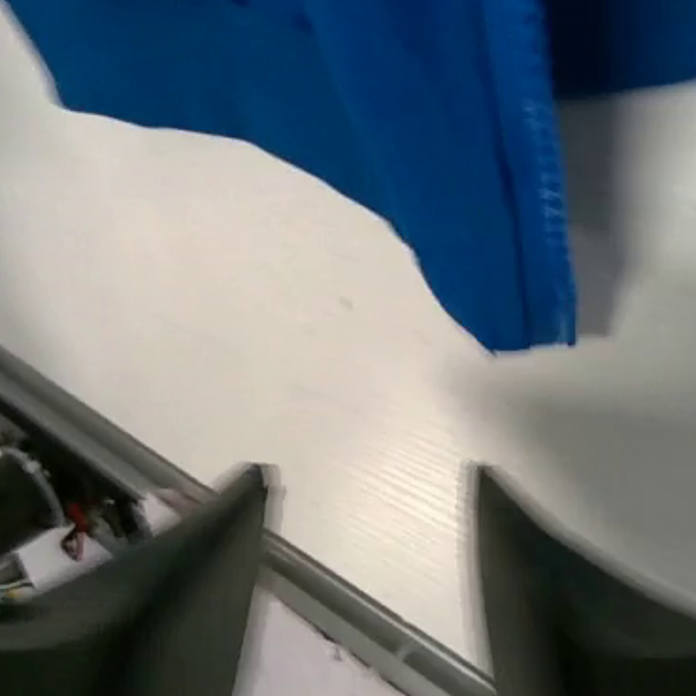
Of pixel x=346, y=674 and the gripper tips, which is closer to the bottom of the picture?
pixel x=346, y=674
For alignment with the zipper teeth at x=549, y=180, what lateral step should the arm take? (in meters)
0.032 to the right
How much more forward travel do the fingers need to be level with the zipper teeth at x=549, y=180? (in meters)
0.032
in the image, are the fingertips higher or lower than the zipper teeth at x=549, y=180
lower
